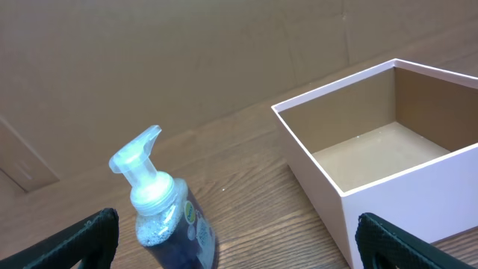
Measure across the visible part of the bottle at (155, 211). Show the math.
Real size: about 5.6 cm
Edges: (136, 221), (191, 193)
Apparent size = sqrt((191 - 136)^2 + (221 - 193)^2) = 62 px
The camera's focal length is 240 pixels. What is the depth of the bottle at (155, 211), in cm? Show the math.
Distance from the camera = focal length * real size / apparent size = 240 * 5.6 / 62 = 21.7 cm
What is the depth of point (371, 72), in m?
0.332
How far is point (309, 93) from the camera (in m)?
0.334
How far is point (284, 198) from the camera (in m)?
0.325
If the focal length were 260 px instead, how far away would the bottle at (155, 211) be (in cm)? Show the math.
Distance from the camera = focal length * real size / apparent size = 260 * 5.6 / 62 = 23.5 cm
